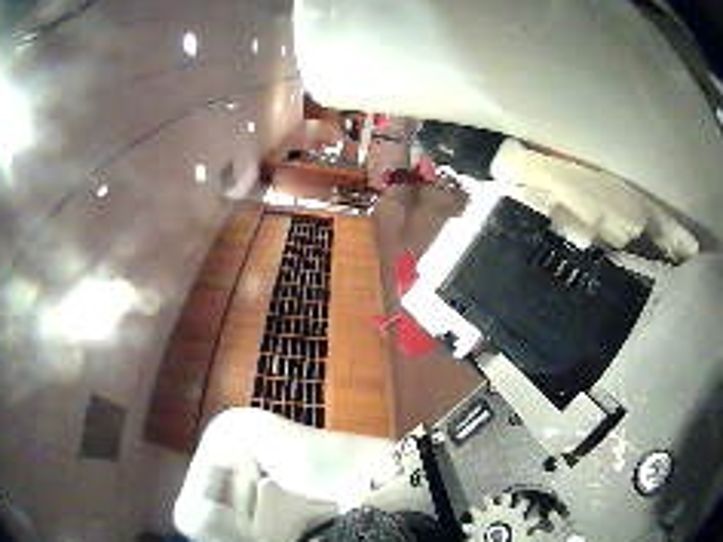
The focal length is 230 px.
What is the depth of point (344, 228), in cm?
449.7
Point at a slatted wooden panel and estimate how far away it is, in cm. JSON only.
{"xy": [295, 323], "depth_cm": 311.6}
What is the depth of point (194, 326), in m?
2.659
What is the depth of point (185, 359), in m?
2.378
